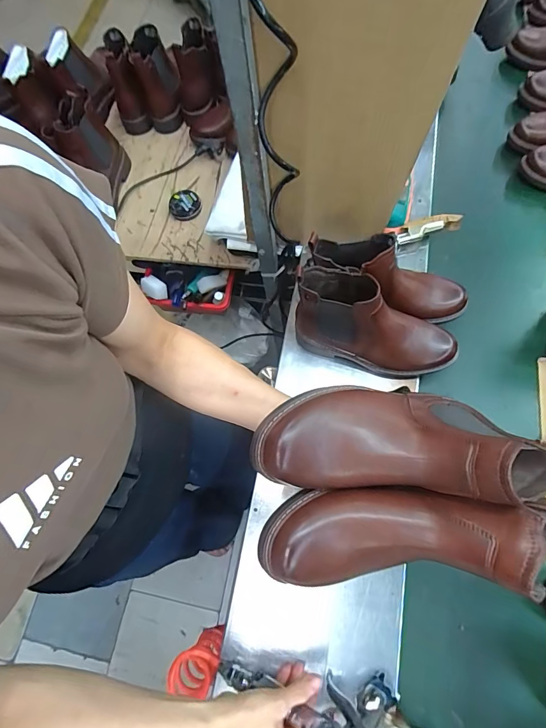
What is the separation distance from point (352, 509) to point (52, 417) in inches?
10.70

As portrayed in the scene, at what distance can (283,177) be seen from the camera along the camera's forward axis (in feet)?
1.819

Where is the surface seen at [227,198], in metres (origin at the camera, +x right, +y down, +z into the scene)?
(-0.094, -0.343, 0.795)

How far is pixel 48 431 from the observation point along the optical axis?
24.5 centimetres

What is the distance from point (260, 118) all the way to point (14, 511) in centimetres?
46.9

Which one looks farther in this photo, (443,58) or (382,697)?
(382,697)

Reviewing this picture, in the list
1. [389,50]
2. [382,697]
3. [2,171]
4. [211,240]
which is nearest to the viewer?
[2,171]

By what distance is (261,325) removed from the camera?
1045mm

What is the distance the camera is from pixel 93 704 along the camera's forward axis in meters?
0.357

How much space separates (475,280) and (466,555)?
1.866 feet

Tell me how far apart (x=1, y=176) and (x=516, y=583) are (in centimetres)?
42.4

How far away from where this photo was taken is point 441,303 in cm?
61.5

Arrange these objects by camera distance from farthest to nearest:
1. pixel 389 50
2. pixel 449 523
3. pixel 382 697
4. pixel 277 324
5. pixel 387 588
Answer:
pixel 277 324, pixel 387 588, pixel 382 697, pixel 389 50, pixel 449 523

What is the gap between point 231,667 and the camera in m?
0.496

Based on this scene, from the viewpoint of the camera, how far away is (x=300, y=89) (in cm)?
44.1

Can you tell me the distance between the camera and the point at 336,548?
35.6 centimetres

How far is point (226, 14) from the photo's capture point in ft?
1.186

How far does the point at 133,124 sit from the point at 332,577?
43.49 inches

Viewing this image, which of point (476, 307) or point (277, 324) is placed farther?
point (277, 324)

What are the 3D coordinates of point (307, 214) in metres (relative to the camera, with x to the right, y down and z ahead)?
(0.058, -0.250, 0.644)

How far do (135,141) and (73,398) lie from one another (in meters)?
1.017

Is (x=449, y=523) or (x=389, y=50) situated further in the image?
(x=389, y=50)

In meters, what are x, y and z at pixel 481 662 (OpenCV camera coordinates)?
(0.303, 0.435, 0.558)
